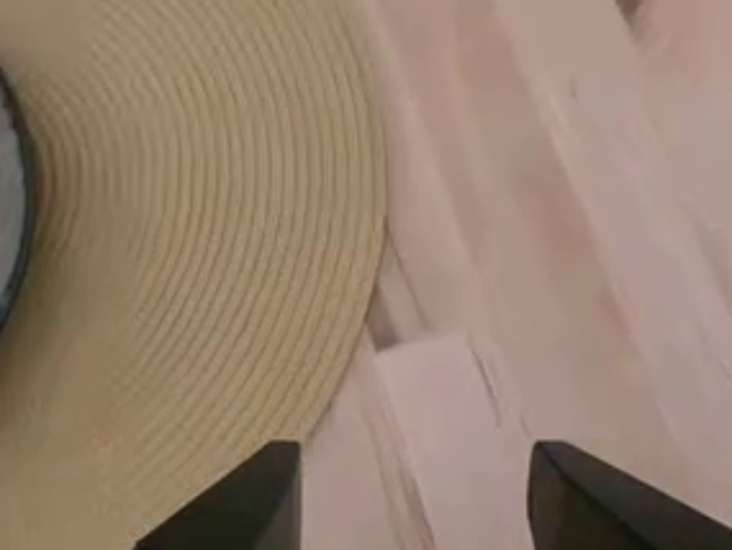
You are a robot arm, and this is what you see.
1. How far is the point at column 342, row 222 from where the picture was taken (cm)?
31.6 centimetres from the camera.
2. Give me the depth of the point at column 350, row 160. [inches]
The depth is 12.8 inches.
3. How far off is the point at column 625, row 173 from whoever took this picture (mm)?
314 millimetres from the camera.
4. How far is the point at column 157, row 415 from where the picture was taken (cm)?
It's about 29.9 centimetres away.
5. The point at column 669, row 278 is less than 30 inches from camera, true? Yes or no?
yes
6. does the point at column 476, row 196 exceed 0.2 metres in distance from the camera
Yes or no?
yes
